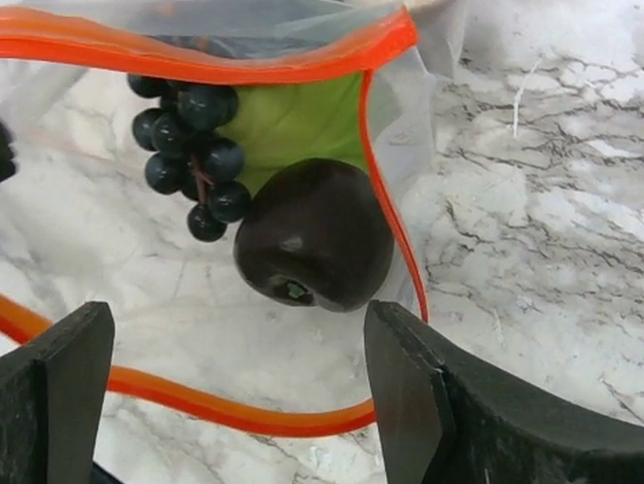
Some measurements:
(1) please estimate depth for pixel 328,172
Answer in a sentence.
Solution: The z-distance from the camera to pixel 328,172 is 234 mm.
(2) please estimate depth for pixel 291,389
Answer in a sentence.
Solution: The z-distance from the camera to pixel 291,389 is 343 mm.
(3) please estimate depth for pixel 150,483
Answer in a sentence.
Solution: The z-distance from the camera to pixel 150,483 is 370 mm.
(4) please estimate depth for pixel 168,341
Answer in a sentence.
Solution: The z-distance from the camera to pixel 168,341 is 369 mm.
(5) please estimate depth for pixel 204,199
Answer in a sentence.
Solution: The z-distance from the camera to pixel 204,199 is 246 mm.
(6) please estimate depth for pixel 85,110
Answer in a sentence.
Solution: The z-distance from the camera to pixel 85,110 is 393 mm.
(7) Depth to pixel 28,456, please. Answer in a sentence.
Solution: Seen from the camera, pixel 28,456 lies at a depth of 90 mm.
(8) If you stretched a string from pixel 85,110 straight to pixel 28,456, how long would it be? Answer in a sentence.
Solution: The distance separating pixel 85,110 and pixel 28,456 is roughly 347 mm.
